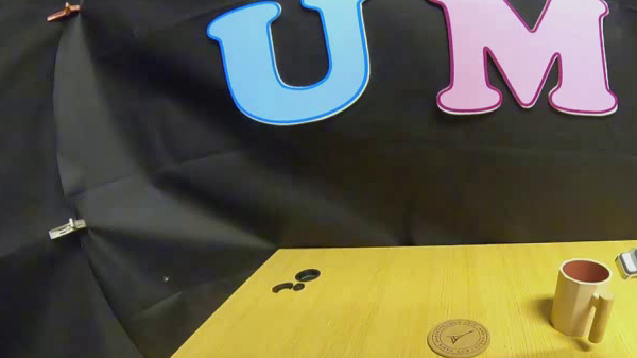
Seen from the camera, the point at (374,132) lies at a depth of 640 mm.
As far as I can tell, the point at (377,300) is 535 mm from the camera.
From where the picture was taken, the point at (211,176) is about 756 mm away.
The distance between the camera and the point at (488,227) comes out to 636 mm.
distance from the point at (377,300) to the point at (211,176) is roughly 474 mm
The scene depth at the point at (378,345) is 410 mm.
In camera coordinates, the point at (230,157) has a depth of 741 mm.
